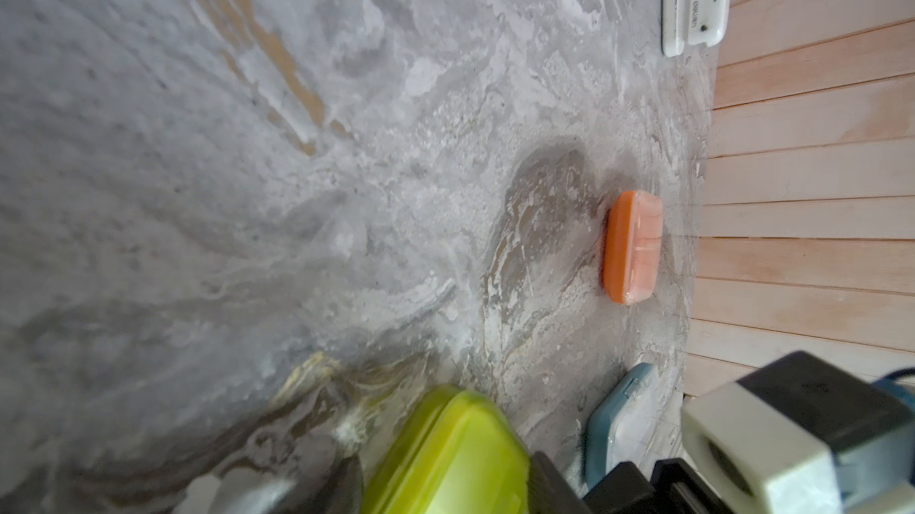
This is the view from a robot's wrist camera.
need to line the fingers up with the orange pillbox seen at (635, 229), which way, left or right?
I'm going with right.
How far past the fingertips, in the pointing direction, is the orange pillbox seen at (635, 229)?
Estimated 13.7 cm.
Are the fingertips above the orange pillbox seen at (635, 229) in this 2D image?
No.
